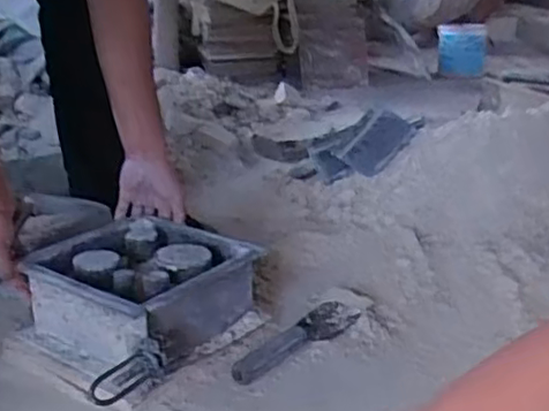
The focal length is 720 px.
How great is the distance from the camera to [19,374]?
0.883m

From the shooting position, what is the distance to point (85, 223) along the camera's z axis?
1.092m

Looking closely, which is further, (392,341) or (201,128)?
(201,128)

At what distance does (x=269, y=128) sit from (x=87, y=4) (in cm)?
93.6

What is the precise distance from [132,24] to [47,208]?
34.8cm

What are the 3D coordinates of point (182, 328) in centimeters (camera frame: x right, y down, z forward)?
(-11.4, 15.4, 89.3)

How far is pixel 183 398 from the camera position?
0.842 m

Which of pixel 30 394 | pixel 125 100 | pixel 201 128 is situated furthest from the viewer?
pixel 201 128

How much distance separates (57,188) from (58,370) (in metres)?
0.573

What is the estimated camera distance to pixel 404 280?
114.3cm

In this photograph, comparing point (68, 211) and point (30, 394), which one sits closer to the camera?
point (30, 394)

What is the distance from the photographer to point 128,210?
105.3 centimetres

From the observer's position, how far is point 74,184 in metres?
1.227

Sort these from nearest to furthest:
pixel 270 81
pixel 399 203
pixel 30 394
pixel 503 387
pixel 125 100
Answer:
pixel 503 387, pixel 30 394, pixel 125 100, pixel 399 203, pixel 270 81

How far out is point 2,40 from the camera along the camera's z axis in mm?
2466

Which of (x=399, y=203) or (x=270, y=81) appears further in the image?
(x=270, y=81)

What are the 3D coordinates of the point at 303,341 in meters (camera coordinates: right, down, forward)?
(0.039, 0.180, 0.940)

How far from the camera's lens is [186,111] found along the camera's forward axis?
1.807 metres

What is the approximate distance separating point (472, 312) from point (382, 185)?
16.06 inches

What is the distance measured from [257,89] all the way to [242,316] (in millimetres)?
1410

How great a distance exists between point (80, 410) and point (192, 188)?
0.762m

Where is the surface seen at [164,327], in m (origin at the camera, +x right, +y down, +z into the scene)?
(-0.128, 0.143, 0.834)

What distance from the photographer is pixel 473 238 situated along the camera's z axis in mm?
1274
